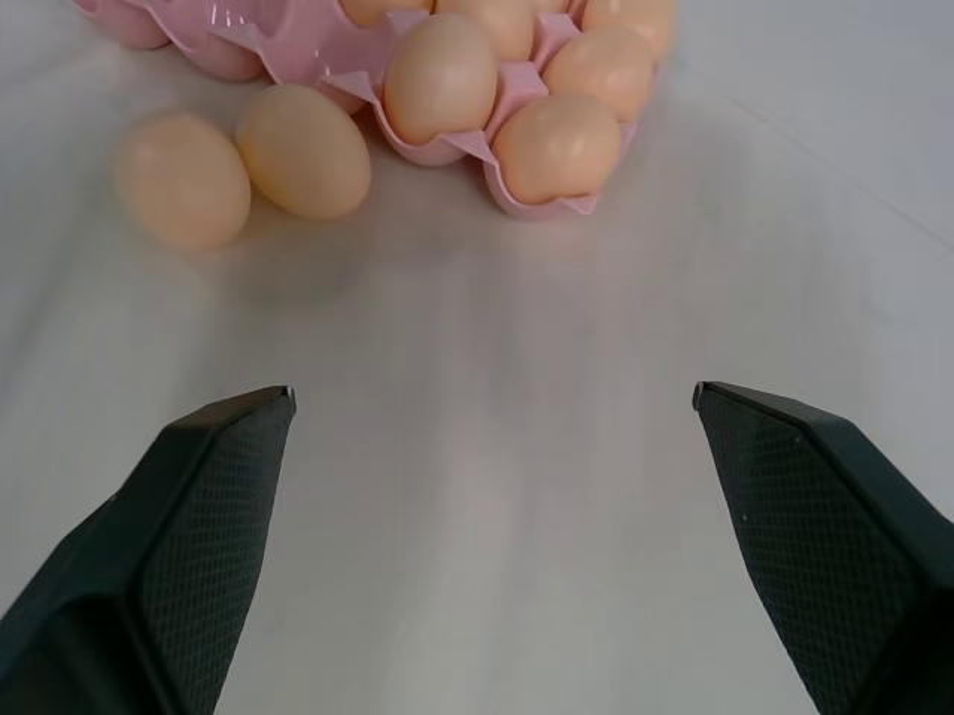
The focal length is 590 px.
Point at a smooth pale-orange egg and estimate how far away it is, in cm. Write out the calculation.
Position in the image: (303, 148)
Endpoints: (264, 194), (345, 113)
Apparent size = sqrt((345 - 264)^2 + (194 - 113)^2) = 115 px
Actual size ≈ 3.6 cm
Distance from the camera = focal length * actual size / apparent size = 590 * 3.6 / 115 = 18.5 cm
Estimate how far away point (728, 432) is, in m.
0.09
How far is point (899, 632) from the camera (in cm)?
5.8
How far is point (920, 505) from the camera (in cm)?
6.2
